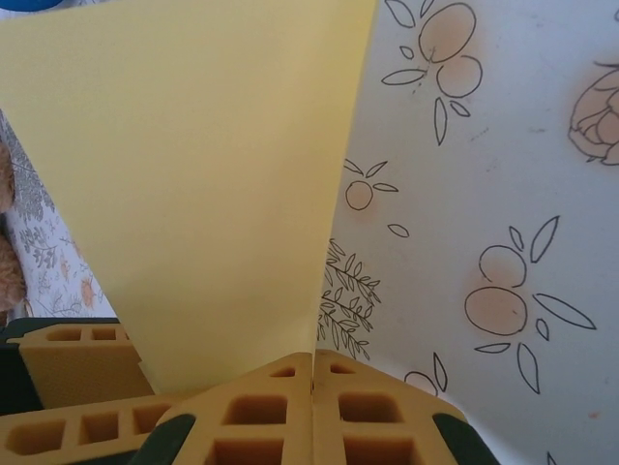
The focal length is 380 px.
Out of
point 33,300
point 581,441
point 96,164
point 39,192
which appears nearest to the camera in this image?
point 581,441

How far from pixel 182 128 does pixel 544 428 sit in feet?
0.358

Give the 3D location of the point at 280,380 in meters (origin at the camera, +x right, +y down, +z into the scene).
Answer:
(-0.006, 0.030, 0.076)

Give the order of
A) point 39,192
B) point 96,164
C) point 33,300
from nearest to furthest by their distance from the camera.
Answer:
point 96,164, point 39,192, point 33,300

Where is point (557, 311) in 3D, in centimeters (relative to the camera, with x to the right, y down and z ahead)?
(4.9, 1.6, 7.5)

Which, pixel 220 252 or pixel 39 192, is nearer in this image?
pixel 220 252

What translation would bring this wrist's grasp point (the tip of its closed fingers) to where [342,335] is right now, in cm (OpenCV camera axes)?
(0.9, -0.4, 1.9)

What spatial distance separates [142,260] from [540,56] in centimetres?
10.3

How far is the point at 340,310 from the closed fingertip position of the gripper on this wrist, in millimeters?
23

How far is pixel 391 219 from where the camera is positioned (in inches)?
3.83

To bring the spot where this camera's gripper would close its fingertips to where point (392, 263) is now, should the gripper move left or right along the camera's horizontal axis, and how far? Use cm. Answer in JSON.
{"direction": "right", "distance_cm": 2.0}

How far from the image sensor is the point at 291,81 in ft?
0.333

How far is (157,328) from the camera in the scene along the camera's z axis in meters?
0.109

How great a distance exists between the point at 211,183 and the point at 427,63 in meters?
0.061

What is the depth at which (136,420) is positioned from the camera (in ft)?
0.306

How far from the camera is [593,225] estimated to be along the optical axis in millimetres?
70

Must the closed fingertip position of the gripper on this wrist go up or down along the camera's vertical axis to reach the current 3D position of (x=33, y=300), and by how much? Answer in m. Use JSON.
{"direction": "down", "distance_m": 0.031}

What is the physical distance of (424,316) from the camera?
9.4cm

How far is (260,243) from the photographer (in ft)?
0.355

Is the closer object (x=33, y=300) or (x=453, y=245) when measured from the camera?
(x=453, y=245)

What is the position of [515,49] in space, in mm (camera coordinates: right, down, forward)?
(40, -36, 74)

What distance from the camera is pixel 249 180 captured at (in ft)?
0.344

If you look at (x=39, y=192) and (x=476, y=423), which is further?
(x=39, y=192)

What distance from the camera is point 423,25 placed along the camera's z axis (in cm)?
8.6

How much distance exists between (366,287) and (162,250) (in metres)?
0.057

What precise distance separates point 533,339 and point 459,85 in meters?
0.056

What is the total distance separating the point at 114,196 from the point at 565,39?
4.15 inches
